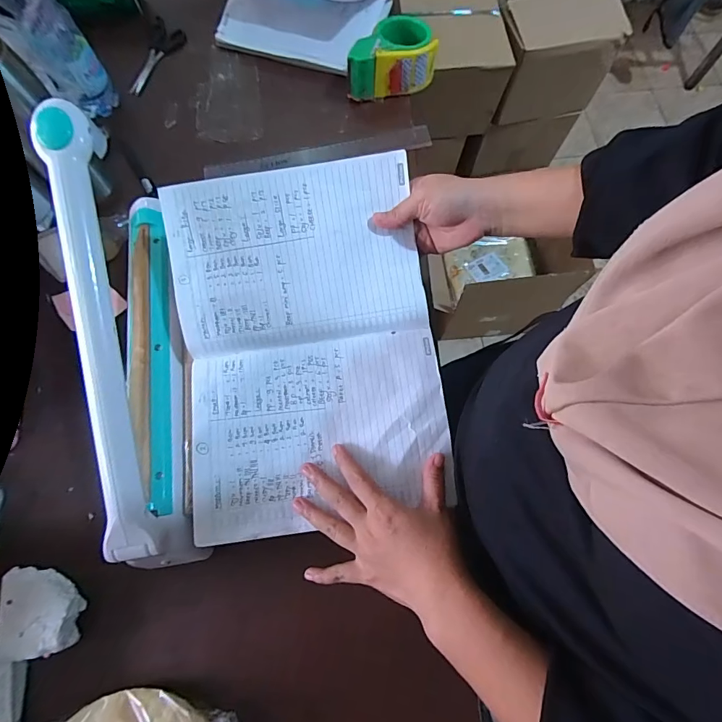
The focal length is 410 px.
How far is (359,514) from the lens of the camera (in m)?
0.348

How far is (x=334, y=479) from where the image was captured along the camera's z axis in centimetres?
38.1

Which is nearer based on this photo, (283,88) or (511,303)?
(283,88)

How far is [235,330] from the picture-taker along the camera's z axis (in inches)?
15.94

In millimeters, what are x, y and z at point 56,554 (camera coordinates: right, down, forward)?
(-328, 209, 439)

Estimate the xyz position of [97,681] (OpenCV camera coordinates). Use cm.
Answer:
(-25.4, 30.9, 39.2)

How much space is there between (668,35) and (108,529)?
6.976 feet

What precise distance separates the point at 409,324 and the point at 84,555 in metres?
0.431

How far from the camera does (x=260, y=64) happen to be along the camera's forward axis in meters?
0.649

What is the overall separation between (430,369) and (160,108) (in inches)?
22.76

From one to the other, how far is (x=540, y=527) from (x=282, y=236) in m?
0.333

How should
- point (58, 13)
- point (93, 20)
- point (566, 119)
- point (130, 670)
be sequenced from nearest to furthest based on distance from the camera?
1. point (130, 670)
2. point (58, 13)
3. point (93, 20)
4. point (566, 119)

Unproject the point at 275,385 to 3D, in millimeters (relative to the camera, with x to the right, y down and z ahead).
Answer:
(-86, 24, 408)

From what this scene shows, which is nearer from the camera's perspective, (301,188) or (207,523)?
(207,523)

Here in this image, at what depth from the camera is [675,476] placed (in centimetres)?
13.5

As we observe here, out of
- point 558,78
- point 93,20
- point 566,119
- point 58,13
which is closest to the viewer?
point 58,13

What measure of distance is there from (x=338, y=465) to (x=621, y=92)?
6.565 feet

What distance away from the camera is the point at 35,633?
38.3 cm

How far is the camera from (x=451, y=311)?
107.2 cm

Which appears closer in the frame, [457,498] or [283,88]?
[457,498]

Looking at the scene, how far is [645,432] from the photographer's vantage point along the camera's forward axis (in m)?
0.149

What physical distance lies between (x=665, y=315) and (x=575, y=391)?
0.045 m

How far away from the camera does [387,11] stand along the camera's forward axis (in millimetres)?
686
